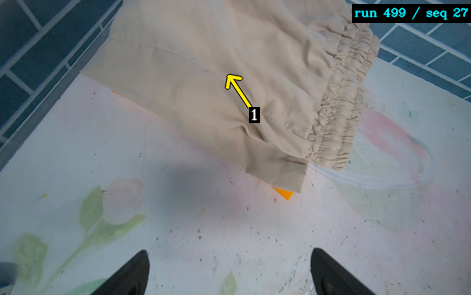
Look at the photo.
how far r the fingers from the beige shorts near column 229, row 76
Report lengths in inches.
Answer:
6.2 in
